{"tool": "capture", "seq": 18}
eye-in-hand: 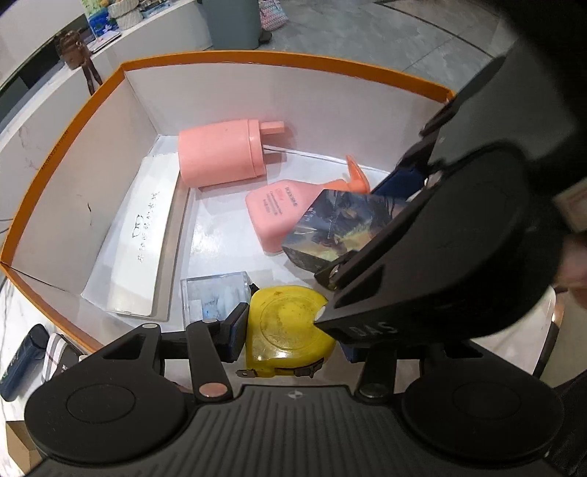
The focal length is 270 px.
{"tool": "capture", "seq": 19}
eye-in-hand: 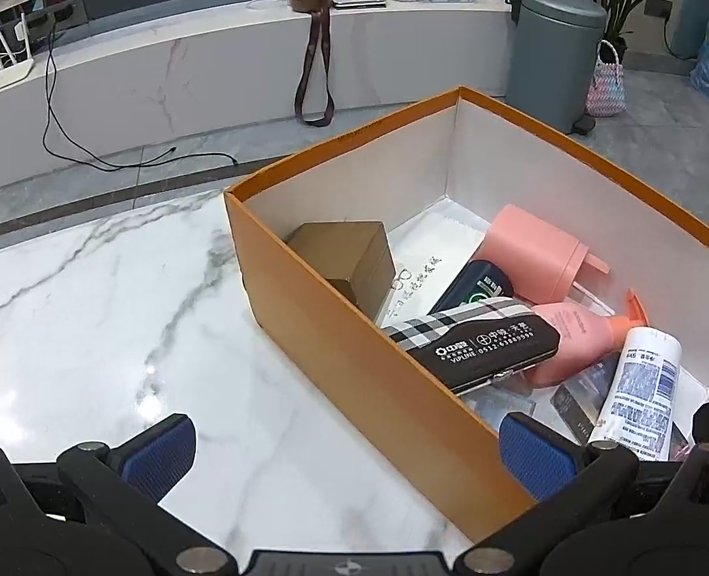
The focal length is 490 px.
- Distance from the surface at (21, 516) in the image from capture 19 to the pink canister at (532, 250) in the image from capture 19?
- Roughly 32.1cm
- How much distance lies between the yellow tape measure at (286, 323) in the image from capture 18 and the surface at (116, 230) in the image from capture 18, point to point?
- Roughly 20.7cm
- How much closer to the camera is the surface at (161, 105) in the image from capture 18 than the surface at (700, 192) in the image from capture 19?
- 90.4cm
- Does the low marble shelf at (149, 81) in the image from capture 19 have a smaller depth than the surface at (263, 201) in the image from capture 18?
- No
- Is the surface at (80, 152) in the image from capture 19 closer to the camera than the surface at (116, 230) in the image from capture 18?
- No
